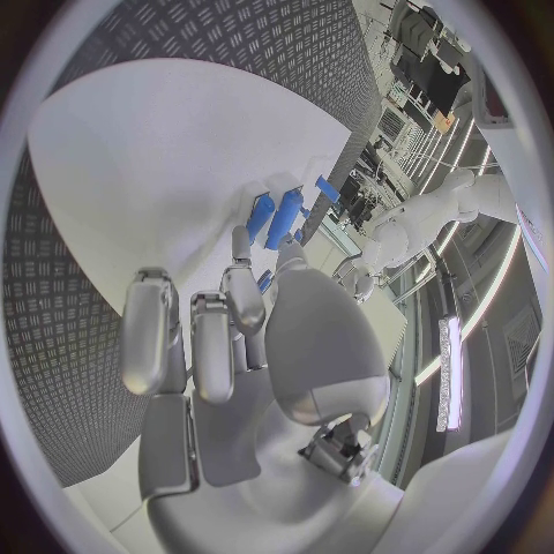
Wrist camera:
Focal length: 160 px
Behind the surface at (215, 187), at a greater camera distance, sits the surface at (341, 140), by 125 mm.
